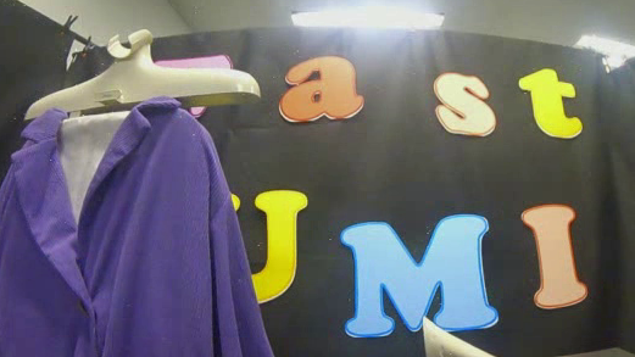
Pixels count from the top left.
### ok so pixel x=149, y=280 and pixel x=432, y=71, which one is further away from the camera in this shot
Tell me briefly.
Pixel x=432, y=71 is deeper.

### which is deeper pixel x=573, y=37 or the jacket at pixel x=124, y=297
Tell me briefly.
It would be pixel x=573, y=37.

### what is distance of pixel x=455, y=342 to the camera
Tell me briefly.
The camera is 527 mm from pixel x=455, y=342.

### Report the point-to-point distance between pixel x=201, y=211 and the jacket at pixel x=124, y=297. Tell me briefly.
Roughly 131 mm in a straight line.

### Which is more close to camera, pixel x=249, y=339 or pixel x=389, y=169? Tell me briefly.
It's pixel x=249, y=339.

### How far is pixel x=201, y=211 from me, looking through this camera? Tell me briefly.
About 406 mm.

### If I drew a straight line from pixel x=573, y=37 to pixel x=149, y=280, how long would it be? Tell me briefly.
About 3984 mm.

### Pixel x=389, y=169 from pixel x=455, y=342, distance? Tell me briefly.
Roughly 533 mm in a straight line.

